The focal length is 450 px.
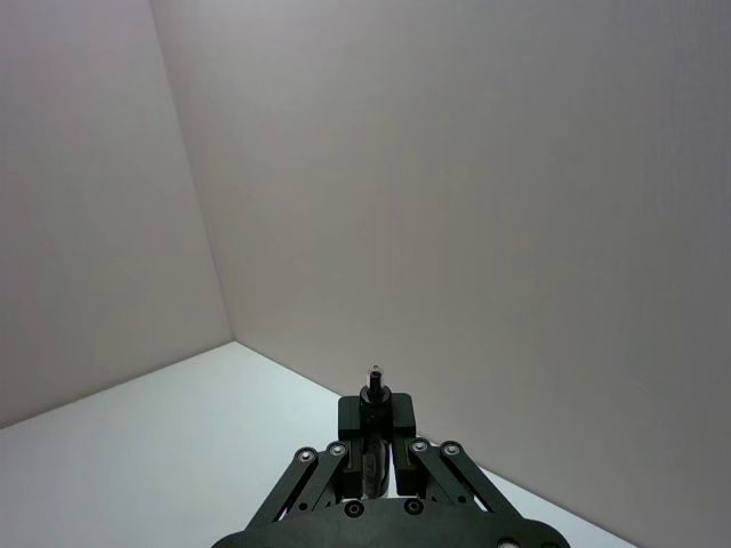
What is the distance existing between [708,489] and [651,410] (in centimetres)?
6.1

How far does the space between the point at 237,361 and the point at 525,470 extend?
0.568 m

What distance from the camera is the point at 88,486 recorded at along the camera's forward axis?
575 mm

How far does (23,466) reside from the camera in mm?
655

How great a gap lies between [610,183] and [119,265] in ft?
2.588

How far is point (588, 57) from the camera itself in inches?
11.27

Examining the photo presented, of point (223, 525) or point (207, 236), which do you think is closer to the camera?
point (223, 525)

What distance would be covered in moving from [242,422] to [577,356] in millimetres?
472

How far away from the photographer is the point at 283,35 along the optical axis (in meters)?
0.523

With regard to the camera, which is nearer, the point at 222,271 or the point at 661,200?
the point at 661,200

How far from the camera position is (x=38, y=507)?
0.558 m

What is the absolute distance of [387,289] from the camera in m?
0.522

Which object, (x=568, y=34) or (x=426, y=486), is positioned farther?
(x=568, y=34)

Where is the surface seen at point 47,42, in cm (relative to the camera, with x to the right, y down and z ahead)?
(-49.5, -36.5, 70.1)

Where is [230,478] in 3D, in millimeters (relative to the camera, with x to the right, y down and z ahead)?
(-159, 246, 538)

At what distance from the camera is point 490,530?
0.110 metres

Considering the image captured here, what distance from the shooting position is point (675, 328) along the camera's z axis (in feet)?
0.973

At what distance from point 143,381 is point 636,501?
788 millimetres

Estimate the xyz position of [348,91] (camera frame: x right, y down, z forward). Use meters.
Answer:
(-0.014, -0.191, 0.469)

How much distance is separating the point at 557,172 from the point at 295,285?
44.8cm

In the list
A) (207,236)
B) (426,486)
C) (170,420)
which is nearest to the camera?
(426,486)

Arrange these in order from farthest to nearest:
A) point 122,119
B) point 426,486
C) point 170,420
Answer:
point 122,119 → point 170,420 → point 426,486

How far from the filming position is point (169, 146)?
0.832m
